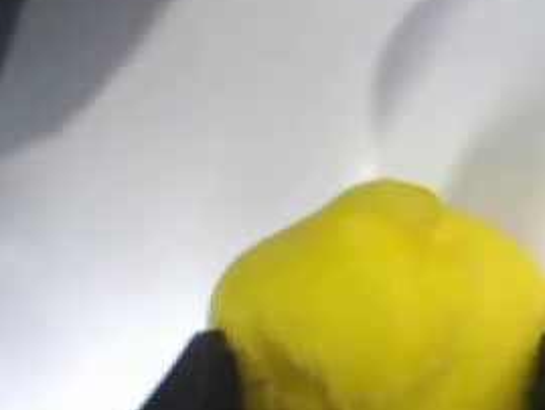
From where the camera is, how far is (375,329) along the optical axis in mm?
108

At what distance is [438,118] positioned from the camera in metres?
0.150

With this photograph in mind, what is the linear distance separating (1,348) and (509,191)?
12.4 centimetres

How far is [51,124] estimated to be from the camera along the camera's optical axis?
19.2 centimetres

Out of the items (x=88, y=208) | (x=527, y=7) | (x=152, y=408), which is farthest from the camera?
(x=88, y=208)

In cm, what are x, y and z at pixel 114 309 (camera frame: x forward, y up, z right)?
(20.1, -2.0, -3.1)

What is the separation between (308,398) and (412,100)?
0.192 feet

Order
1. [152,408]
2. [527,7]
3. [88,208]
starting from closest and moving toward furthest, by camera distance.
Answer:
[152,408] < [527,7] < [88,208]

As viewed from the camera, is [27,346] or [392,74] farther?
[27,346]

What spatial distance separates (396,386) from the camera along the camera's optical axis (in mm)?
107

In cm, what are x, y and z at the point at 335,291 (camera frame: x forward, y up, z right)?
(11.0, -1.0, 0.7)

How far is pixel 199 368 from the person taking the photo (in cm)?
10.7

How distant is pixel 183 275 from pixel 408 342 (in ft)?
0.283

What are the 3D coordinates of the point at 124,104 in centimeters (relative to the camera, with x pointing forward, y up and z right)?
(18.1, 1.8, -2.6)

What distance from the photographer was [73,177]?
0.194 meters

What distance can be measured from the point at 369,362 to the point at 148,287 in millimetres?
93

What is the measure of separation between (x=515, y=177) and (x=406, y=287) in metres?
0.045

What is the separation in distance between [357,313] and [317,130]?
0.192 ft

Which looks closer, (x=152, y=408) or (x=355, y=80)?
(x=152, y=408)

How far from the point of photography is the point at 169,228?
186 millimetres

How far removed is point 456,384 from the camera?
0.108 metres

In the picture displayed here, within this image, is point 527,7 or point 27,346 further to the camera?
point 27,346

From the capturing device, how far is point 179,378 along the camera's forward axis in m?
0.105
